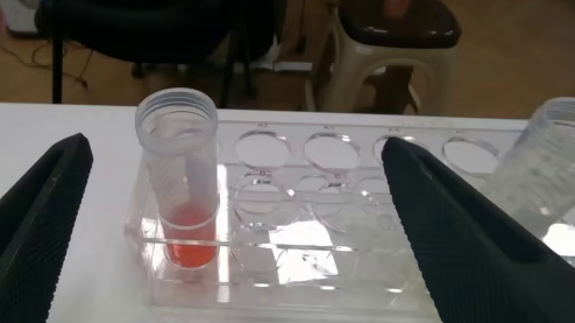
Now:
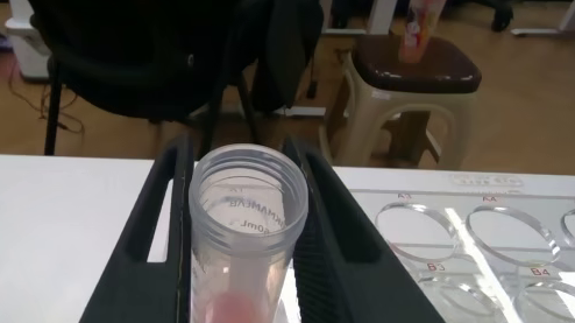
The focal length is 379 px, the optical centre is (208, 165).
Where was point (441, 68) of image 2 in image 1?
[423, 23]
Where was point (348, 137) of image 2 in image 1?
[331, 91]
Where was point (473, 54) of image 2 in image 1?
[464, 8]
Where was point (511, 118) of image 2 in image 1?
[494, 73]
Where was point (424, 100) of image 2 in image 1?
[404, 55]
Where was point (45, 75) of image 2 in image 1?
[33, 29]
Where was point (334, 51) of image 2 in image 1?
[326, 5]
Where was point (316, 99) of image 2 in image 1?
[304, 54]
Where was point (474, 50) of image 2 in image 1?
[466, 4]
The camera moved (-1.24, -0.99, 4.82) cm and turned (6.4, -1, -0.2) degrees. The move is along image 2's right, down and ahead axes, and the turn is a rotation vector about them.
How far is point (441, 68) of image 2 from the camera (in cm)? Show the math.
In image 1: (423, 23)
Lens distortion: small
Corrected for the turn = (423, 23) rotated by (-6.4, 1, 0.2) degrees = (425, 69)
Parallax in x = 425 − 441 = -16 px
Pixels from centre = 425 − 208 = 217 px
Depth = (focal length × move right − pixels from centre × move ahead) / parallax = (379 × (-1.24) − 217 × 4.82) / (-16) = (-469.96 − 1045.94) / (-16) = -1515.9 / (-16) = 94.7 cm
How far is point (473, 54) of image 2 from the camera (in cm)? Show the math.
In image 1: (464, 8)
Lens distortion: small
Corrected for the turn = (464, 8) rotated by (-6.4, 1, 0.2) degrees = (464, 55)
Parallax in x = 464 − 473 = -9 px, too small to triangulate
Estimated depth ≈ 205.3 cm
